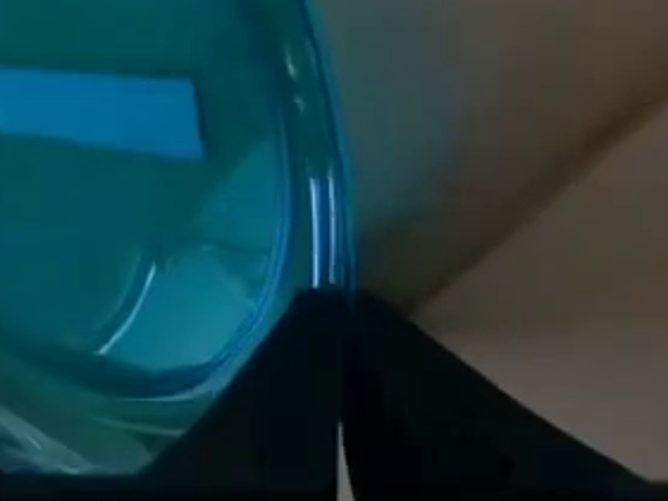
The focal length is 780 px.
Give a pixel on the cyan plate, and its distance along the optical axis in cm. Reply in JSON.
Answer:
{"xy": [34, 118], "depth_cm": 12.3}

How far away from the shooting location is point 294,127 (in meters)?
0.101

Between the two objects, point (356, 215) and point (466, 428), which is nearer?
point (466, 428)

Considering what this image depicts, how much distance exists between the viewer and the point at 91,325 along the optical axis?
0.459ft

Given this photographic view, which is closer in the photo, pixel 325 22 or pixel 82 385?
pixel 325 22

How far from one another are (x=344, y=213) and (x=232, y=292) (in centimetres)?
2.6

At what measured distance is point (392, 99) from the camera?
0.092m

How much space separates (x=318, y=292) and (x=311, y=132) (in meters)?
0.021

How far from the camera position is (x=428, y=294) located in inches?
4.05

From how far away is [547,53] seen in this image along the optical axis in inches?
3.19

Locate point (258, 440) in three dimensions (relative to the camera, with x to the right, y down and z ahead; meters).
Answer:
(-0.006, 0.016, 0.065)

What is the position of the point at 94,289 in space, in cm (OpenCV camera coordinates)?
(-4.3, 0.7, 13.5)

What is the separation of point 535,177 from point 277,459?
0.149 ft

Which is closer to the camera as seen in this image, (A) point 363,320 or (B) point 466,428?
(B) point 466,428

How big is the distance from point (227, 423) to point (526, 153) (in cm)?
4.5

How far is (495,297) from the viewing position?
0.099 metres

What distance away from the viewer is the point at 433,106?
0.295ft

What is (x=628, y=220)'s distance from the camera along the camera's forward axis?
0.086 m
